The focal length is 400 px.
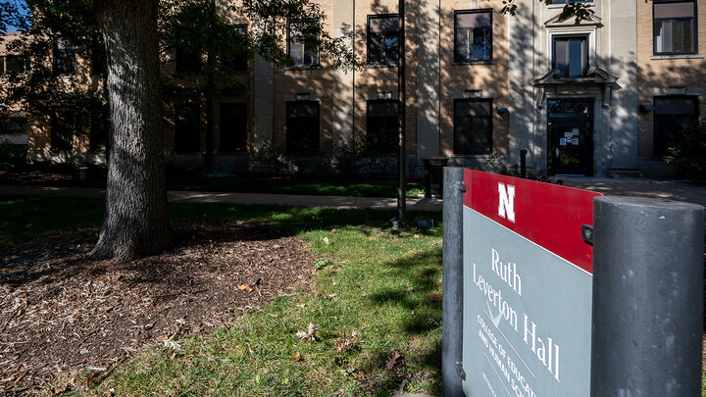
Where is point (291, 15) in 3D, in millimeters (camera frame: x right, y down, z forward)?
(-1506, -4507, 9727)

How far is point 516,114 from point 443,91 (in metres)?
3.44

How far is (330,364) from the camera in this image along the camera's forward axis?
2.88 meters

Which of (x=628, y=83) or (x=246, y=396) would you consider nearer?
(x=246, y=396)

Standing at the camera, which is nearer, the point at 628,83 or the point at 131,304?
the point at 131,304

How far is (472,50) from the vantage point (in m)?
18.5

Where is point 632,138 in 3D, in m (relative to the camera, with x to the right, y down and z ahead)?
(12.39, -2.65, 17.52)

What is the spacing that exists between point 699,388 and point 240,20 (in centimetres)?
2200

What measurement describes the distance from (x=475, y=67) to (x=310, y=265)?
16.2 meters

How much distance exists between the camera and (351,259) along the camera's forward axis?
5324 millimetres

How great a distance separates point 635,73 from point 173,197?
63.5 ft

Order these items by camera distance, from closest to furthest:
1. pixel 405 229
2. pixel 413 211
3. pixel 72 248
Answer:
pixel 72 248
pixel 405 229
pixel 413 211

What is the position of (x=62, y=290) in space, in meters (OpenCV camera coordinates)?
(-2.90, 0.92, 3.94)

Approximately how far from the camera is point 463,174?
6.64ft

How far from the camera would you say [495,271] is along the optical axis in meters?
1.57

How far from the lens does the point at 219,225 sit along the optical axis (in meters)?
6.93

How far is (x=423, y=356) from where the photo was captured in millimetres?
3006

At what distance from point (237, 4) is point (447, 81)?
1078 centimetres

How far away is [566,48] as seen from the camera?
18.1 m

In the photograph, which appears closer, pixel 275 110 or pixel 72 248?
pixel 72 248

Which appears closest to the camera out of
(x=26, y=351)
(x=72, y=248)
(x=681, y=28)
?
(x=26, y=351)

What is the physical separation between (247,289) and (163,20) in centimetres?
1329

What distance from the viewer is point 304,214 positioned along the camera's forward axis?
8398 mm
